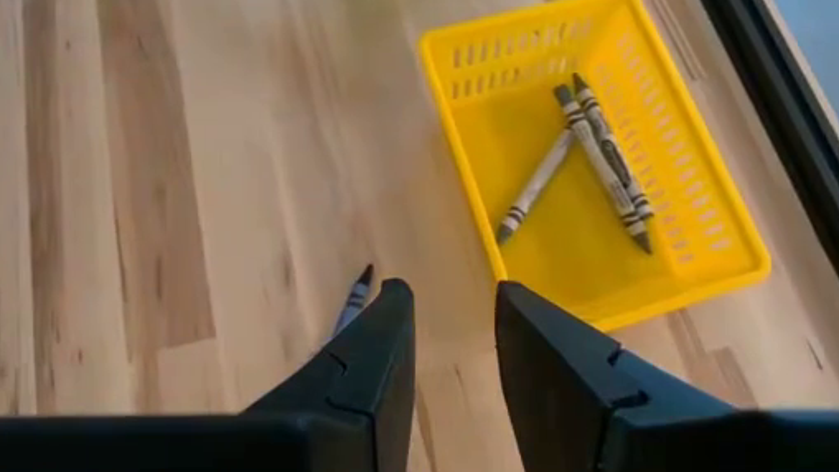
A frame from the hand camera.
Of the two ends of the x-interval covering the grey crayon near (635, 225) and the grey-blue crayon near (356, 292), which, left or right, is set by the grey-blue crayon near (356, 292)? left
If you cut the photo vertically between the grey-blue crayon near (356, 292) and the grey crayon near (635, 225), would the grey crayon near (635, 225) be on the left-hand piece? no
